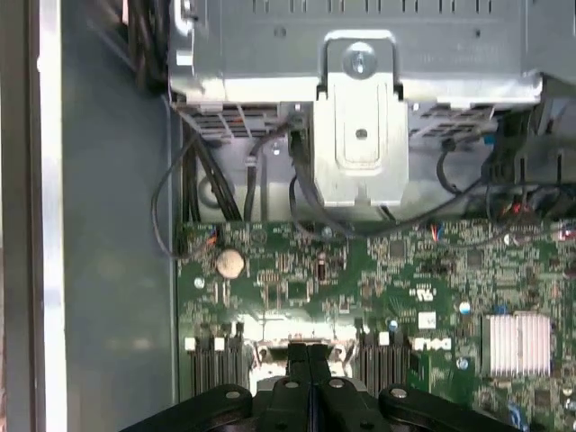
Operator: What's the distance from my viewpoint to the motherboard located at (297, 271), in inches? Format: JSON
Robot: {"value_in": 10.4}
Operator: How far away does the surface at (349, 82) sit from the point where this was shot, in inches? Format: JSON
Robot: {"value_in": 7.1}
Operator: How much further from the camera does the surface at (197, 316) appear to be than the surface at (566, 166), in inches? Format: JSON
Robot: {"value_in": 2.9}
